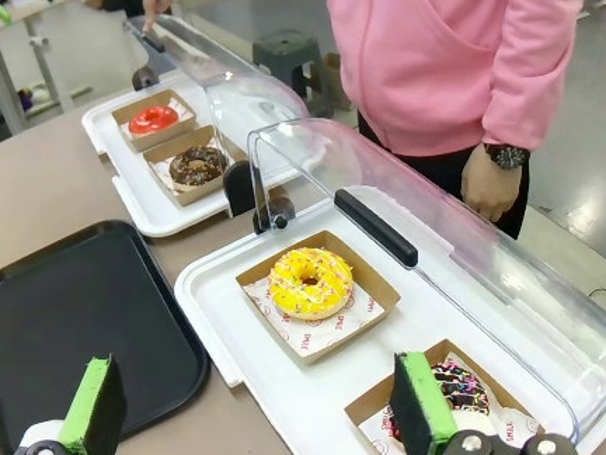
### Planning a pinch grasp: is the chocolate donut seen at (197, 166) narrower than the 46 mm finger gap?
no

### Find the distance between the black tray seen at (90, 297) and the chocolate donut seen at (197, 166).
roughly 243 mm

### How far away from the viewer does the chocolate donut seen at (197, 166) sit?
roughly 738 mm

